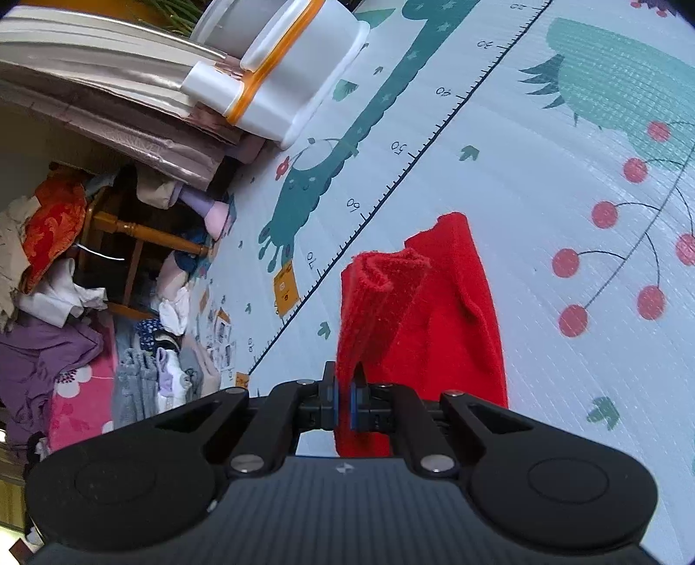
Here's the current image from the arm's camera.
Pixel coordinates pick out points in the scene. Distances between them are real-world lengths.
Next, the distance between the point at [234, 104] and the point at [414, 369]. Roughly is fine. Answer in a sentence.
A straight line from the point at [234, 104] to the point at [414, 369] would be 25 inches long.
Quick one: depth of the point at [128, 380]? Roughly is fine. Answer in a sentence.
The distance between the camera and the point at [128, 380] comes out to 20 inches.
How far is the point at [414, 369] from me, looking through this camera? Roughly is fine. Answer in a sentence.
Along the camera's viewing axis, the point at [414, 369] is 11 inches out.
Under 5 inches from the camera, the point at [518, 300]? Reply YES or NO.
NO
